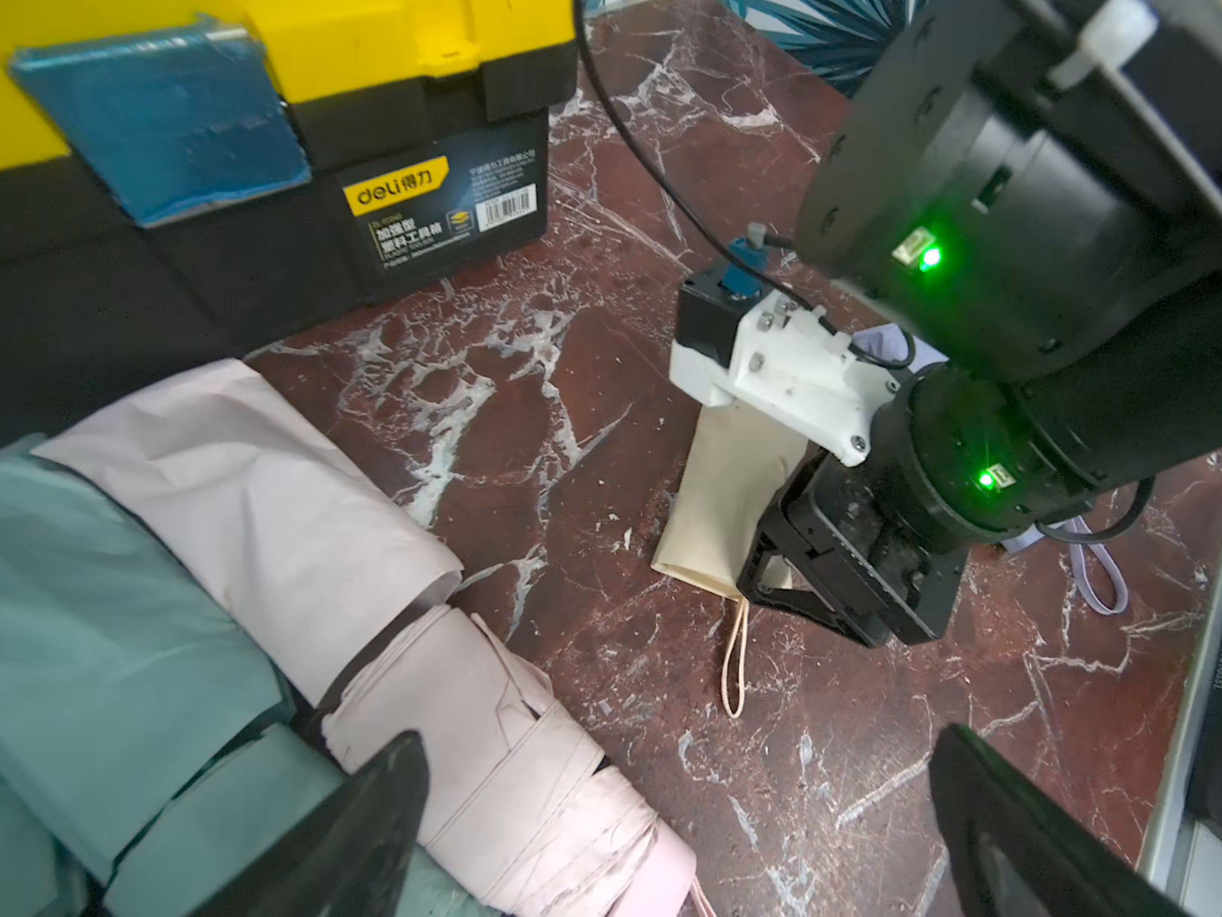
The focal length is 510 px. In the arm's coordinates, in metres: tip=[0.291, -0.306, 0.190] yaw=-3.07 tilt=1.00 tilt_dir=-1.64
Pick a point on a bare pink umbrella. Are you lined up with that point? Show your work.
Bare pink umbrella: pixel (505, 739)
Spot straight below the gripper: (607, 760)
Gap right in the picture ≈ -0.043 m
Gap up in the picture ≈ 0.007 m
Picture right, in the arm's axes = (cos(yaw), sin(yaw)) = (cos(-3.07), sin(-3.07)) = (-0.997, -0.072)
Picture up, in the arm's axes = (-sin(yaw), cos(yaw)) = (0.072, -0.997)
Move = gap right × picture right + gap up × picture up = -0.043 × (-0.997, -0.072) + 0.007 × (0.072, -0.997) = (0.043, -0.004) m
Target = tip + move = (0.291, -0.306) + (0.043, -0.004) = (0.334, -0.310) m
Length of the move = √(0.043² + (-0.004)²) = 0.043 m
Lined up (within 0.02 m)? 0.043 ≥ 0.02, so no
